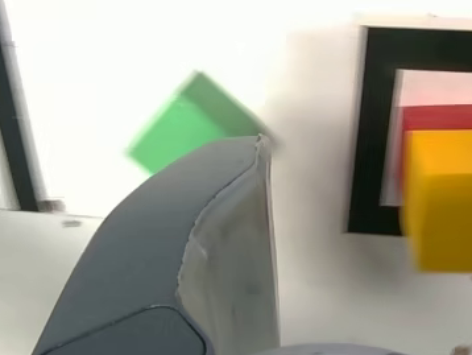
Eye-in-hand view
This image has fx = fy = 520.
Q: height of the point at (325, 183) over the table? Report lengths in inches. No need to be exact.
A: about 0 inches
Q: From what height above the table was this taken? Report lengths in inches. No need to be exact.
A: about 9 inches
